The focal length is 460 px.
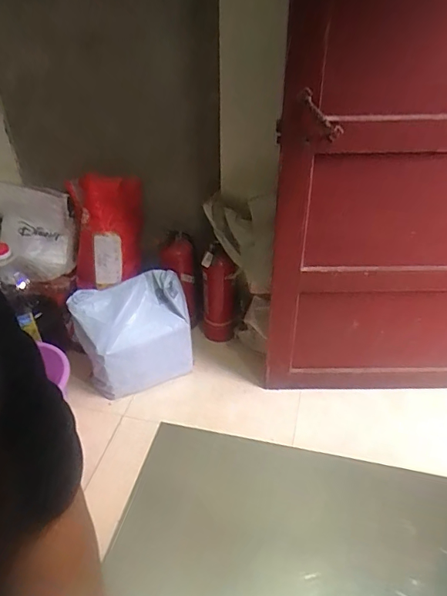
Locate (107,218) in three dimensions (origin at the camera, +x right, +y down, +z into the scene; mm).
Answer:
(-417, -286, 1663)

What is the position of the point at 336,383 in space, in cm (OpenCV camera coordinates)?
(41.2, 31.4, 169.1)

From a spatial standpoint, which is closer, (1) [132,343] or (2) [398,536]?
(2) [398,536]

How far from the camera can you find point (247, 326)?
176.8cm

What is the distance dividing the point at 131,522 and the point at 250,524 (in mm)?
141

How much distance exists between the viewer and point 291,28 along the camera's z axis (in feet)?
3.31

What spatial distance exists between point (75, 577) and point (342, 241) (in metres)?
1.23

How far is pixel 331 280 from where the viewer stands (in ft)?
4.66

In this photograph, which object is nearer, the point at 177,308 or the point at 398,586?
the point at 398,586

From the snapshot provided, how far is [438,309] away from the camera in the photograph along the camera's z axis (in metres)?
1.47

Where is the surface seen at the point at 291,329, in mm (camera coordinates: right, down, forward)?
(241, 113, 1635)

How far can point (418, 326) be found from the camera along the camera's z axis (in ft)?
4.99

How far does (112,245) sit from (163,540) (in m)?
1.29

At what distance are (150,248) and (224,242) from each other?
1.025 ft

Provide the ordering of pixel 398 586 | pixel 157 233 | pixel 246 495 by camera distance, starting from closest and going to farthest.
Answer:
pixel 398 586 < pixel 246 495 < pixel 157 233

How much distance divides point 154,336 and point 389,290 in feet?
2.56

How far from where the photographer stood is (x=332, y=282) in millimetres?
1427

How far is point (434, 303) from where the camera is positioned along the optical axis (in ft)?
4.79

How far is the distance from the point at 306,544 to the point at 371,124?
37.16 inches

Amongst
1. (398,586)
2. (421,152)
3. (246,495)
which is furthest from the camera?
(421,152)

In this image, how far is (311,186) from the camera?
49.79 inches

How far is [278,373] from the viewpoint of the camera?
1.76 m

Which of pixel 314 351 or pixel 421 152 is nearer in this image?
pixel 421 152
